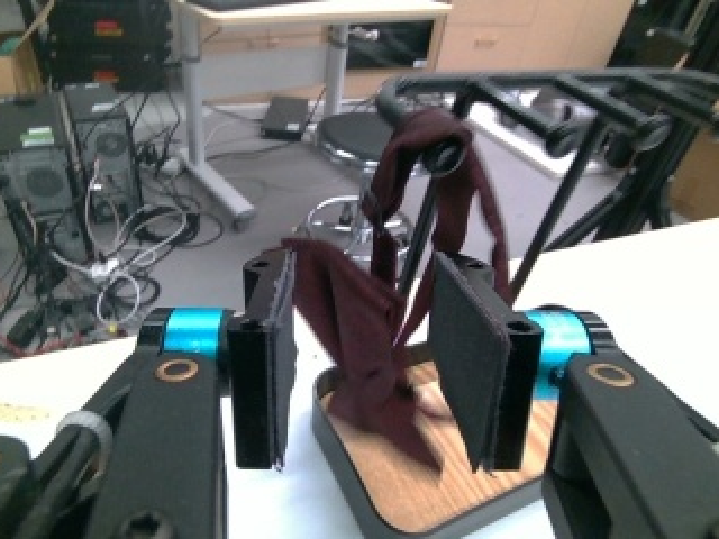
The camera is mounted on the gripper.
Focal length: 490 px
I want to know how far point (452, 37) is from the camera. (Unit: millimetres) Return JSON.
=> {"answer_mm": 2734}
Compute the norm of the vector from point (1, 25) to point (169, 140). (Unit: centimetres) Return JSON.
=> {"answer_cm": 113.0}
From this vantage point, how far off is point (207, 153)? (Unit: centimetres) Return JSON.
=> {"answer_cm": 195.7}
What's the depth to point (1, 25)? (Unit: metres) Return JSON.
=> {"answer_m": 2.134}
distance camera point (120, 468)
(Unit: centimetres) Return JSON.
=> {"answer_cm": 4.9}
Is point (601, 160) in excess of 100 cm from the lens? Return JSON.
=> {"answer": true}
